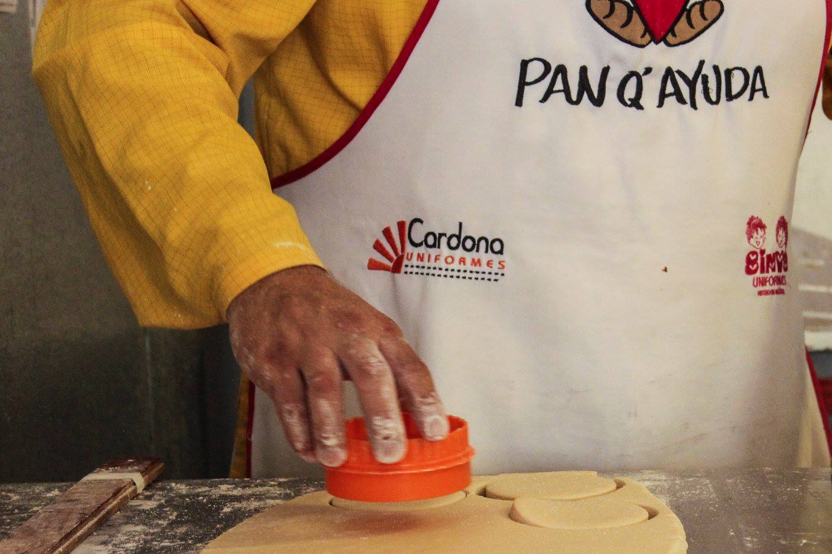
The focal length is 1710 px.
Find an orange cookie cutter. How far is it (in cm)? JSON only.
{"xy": [405, 473], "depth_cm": 103.8}
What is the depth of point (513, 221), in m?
1.29
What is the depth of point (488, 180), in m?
1.28
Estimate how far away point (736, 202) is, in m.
1.36
